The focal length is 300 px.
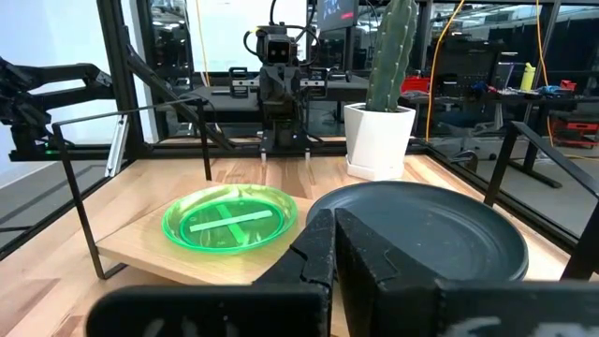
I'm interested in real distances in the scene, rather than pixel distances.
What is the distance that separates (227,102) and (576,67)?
14.211 feet

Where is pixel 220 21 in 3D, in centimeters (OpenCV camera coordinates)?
(-93.4, -160.3, 328.9)

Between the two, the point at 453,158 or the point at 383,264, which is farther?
the point at 453,158

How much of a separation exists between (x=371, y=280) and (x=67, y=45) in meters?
3.63

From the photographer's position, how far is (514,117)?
3650mm

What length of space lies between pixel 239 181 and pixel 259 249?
1.029 feet

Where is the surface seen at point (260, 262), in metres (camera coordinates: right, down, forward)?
(-0.046, 0.096, 0.308)

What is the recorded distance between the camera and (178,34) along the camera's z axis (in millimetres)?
3357

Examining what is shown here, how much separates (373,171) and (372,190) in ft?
0.84

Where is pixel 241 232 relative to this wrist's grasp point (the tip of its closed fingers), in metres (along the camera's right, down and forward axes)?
(-0.087, 0.058, 0.249)

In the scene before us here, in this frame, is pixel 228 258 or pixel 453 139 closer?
pixel 228 258

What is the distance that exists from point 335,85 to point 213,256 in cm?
87.6

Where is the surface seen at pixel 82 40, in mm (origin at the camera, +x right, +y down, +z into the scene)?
(-2099, -1201, 2811)

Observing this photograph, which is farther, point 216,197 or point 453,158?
point 453,158

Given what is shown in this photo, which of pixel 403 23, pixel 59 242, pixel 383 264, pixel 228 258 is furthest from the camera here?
pixel 403 23

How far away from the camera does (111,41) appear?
640 millimetres

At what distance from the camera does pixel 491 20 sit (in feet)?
11.19

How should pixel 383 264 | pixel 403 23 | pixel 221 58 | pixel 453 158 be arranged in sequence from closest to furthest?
pixel 383 264
pixel 403 23
pixel 453 158
pixel 221 58

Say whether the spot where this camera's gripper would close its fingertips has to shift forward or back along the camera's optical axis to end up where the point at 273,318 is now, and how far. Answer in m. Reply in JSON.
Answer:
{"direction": "back", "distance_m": 0.074}

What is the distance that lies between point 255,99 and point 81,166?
65.1 cm

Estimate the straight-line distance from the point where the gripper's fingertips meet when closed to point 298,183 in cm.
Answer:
49.8

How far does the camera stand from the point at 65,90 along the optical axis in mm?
752

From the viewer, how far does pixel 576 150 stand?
3.53 m

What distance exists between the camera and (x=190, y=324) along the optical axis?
0.116 feet

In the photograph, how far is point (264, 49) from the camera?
1.923ft

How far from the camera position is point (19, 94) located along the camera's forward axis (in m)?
0.67

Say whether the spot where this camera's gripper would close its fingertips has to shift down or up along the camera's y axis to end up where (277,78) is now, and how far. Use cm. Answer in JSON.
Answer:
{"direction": "up", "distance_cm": 18.0}
